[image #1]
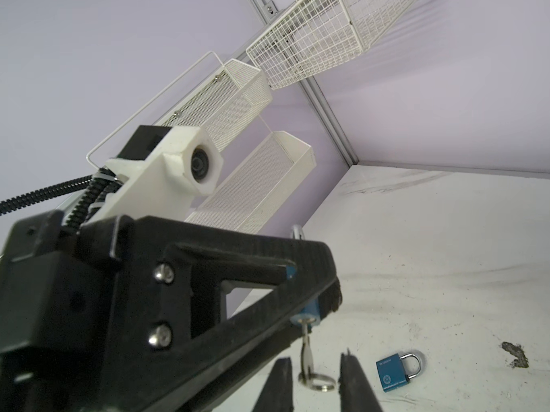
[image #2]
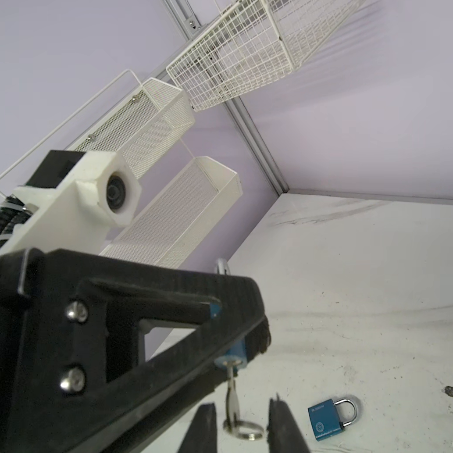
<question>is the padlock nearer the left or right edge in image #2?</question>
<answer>right</answer>
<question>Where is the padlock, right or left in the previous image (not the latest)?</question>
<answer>right</answer>
